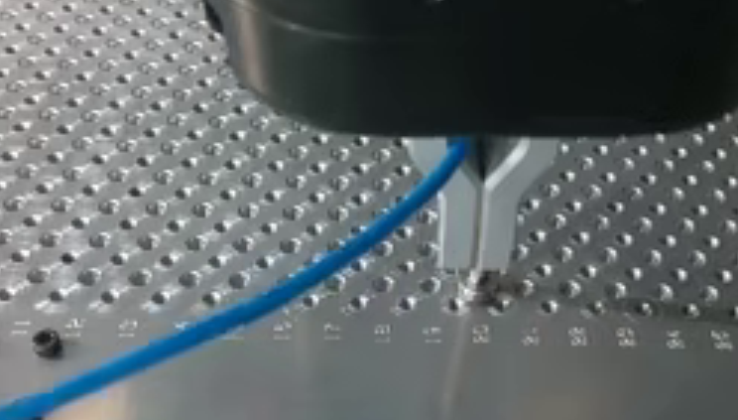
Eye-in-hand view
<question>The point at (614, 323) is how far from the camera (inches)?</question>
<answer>Roughly 15 in.</answer>
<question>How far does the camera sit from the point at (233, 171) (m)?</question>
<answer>Roughly 0.42 m.</answer>
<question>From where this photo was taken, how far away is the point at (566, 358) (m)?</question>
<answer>Roughly 0.36 m.</answer>
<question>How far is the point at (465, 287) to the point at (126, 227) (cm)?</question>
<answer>Roughly 15 cm.</answer>
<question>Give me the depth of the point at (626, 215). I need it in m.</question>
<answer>Roughly 0.42 m.</answer>
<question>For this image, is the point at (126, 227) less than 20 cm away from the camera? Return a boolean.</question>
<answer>False</answer>
